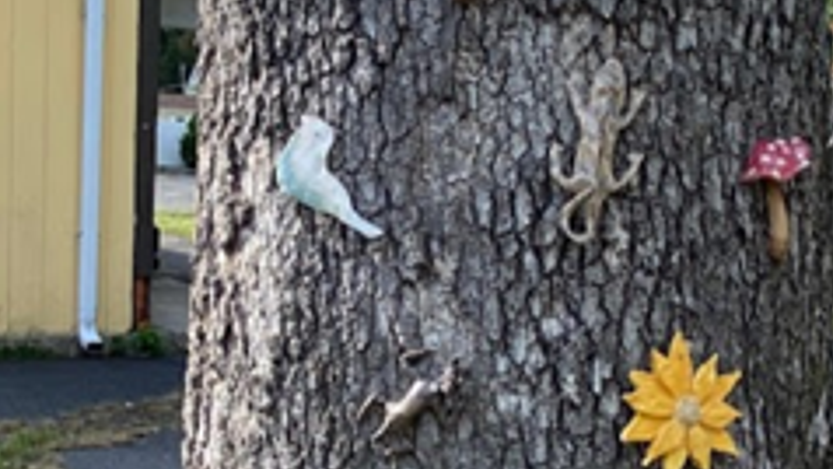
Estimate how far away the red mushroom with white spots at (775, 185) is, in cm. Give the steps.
Edges: (801, 137), (771, 257)
Real size ≈ 18.6 cm
Size in pixels = sqrt((801 - 771)^2 + (257 - 137)^2) = 124 px
Focal length ≈ 1380 px
Depth = focal length * real size / size in pixels = 1380 * 18.6 / 124 = 207.0 cm
